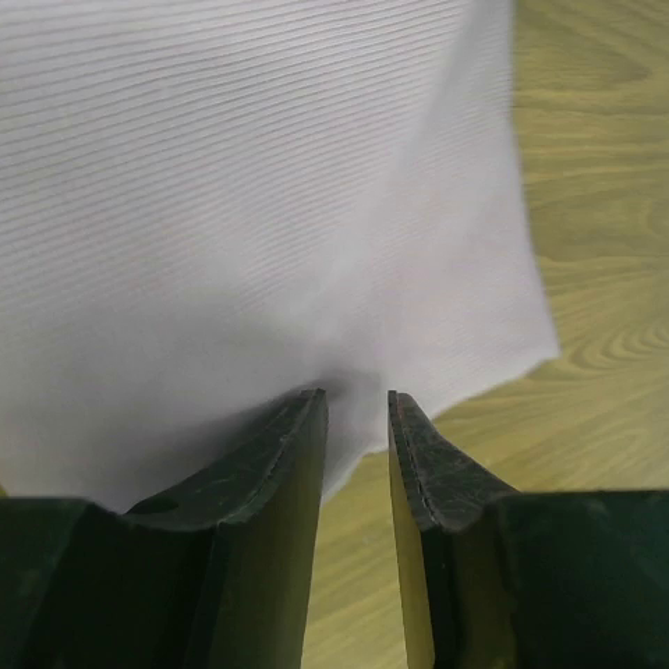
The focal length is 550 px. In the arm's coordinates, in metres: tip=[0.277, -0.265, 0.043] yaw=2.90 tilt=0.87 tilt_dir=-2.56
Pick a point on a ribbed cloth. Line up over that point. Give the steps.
Ribbed cloth: at (204, 209)
Going straight down, the gripper lands at: (297, 371)
Error right in the picture ≈ -0.026 m
Error up in the picture ≈ 0.051 m
Picture right, in the arm's axes = (cos(yaw), sin(yaw)) = (cos(2.90), sin(2.90)) = (-0.971, 0.239)
Picture up, in the arm's axes = (-sin(yaw), cos(yaw)) = (-0.239, -0.971)
Move = error right × picture right + error up × picture up = -0.026 × (-0.971, 0.239) + 0.051 × (-0.239, -0.971) = (0.013, -0.056) m
Goal = tip + move = (0.277, -0.265) + (0.013, -0.056) = (0.290, -0.321) m
Distance to move = √(0.013² + (-0.056)²) = 0.057 m
Lined up before the move (within 0.02 m)? 0.057 ≥ 0.02, so no
